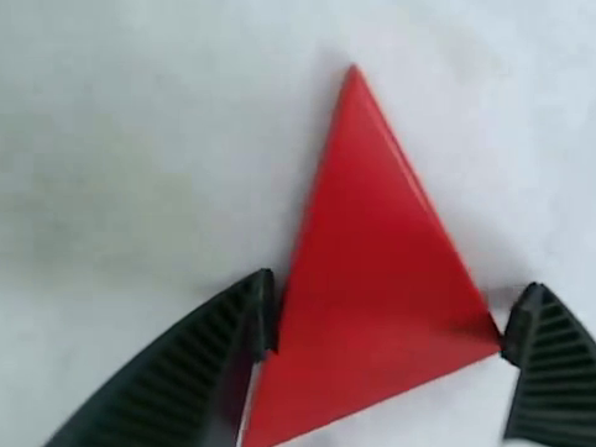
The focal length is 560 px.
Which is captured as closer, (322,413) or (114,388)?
(114,388)

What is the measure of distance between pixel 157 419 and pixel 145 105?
5.6 centimetres

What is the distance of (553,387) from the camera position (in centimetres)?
9.0

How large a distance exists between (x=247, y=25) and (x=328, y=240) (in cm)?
4.3

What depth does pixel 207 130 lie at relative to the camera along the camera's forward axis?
108mm

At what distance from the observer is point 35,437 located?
145 millimetres

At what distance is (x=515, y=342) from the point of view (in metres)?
0.111

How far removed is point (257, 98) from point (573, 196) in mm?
64

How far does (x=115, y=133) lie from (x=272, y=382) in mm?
65

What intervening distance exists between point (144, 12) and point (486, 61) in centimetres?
6.1

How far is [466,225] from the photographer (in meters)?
0.111

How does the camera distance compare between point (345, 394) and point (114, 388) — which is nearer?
point (114, 388)

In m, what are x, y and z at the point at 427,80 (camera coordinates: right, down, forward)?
(0.023, -0.026, 0.100)

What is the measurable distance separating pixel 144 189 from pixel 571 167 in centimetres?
8.4

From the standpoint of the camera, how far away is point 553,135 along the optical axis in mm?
102

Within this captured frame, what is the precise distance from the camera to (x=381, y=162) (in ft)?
0.346

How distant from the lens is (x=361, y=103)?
0.330ft

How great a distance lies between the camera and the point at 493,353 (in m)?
0.121

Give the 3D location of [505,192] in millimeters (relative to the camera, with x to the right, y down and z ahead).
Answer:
(40, -6, 107)

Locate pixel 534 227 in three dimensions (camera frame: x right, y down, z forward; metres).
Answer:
(0.047, 0.001, 0.110)
